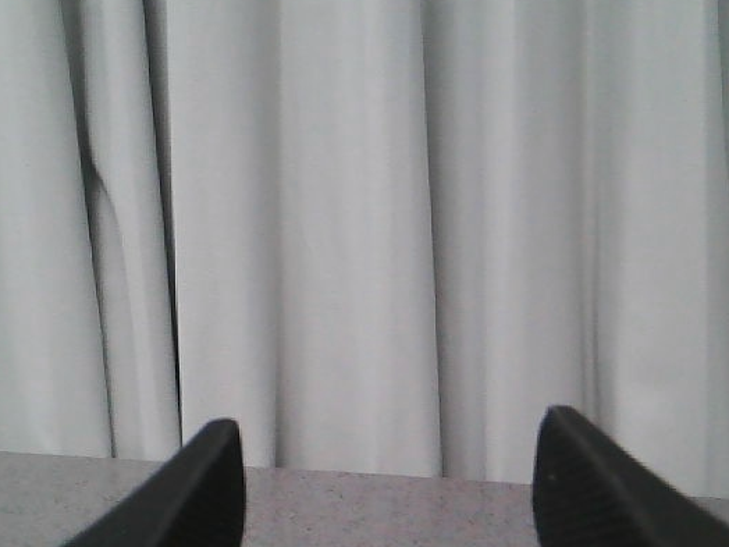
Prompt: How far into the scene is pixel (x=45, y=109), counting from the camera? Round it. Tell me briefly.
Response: It's 0.68 m away.

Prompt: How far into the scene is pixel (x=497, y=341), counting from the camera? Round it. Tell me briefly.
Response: It's 0.65 m away.

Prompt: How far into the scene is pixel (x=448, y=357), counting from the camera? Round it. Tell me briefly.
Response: It's 0.68 m away.

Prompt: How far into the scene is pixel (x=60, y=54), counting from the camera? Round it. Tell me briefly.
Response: It's 0.68 m away.

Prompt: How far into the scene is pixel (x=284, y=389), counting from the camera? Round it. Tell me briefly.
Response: It's 0.72 m away.

